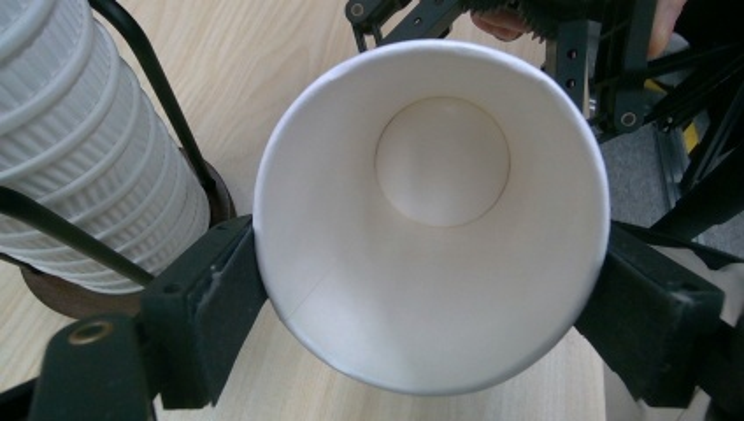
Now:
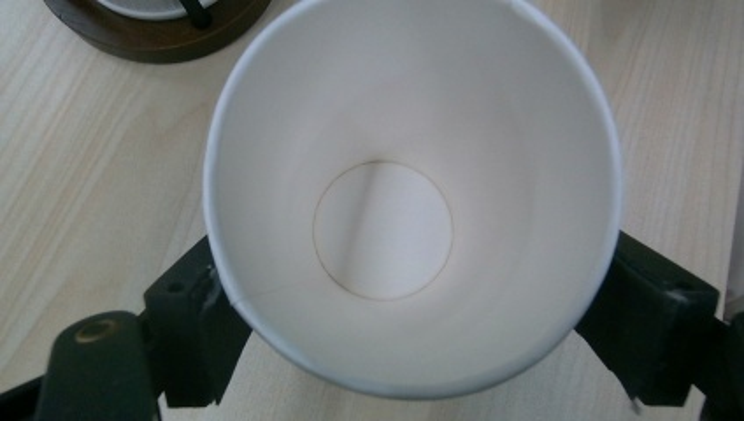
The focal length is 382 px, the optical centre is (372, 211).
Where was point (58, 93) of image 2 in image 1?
[25, 362]
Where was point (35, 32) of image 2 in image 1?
[14, 304]
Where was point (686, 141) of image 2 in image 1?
[559, 354]
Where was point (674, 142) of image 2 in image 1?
[550, 356]
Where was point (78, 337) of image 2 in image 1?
on the gripper
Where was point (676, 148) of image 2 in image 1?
[552, 361]
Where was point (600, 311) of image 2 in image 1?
on the gripper
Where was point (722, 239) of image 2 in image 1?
out of view
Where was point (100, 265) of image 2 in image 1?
out of view
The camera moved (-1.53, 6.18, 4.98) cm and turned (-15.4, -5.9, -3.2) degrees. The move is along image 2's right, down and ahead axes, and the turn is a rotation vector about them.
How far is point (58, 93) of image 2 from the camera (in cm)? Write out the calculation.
Match in image 1: (25, 362)
Lens distortion: small
Corrected for the turn = (25, 362) rotated by (15.4, 5.9, 3.2) degrees = (103, 230)
Disparity in y = 230 − 93 = 137 px
Pixels from centre = 230 − 211 = 19 px
Depth = (focal length × move down − pixels from centre × move ahead) ÷ disparity = (382 × 6.18 − 19 × 4.98) ÷ 137 = (2360.76 − 94.62) ÷ 137 = 2266.14 ÷ 137 = 16.5 cm
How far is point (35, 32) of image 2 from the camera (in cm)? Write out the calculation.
Match in image 1: (14, 304)
Lens distortion: small
Corrected for the turn = (14, 304) rotated by (15.4, 5.9, 3.2) degrees = (86, 179)
Disparity in y = 179 − 32 = 147 px
Pixels from centre = 179 − 211 = -32 px
Depth = (focal length × move down − pixels from centre × move ahead) ÷ disparity = (382 × 6.18 − (-32) × 4.98) ÷ 147 = (2360.76 − (-159.36)) ÷ 147 = 2520.12 ÷ 147 = 17.1 cm
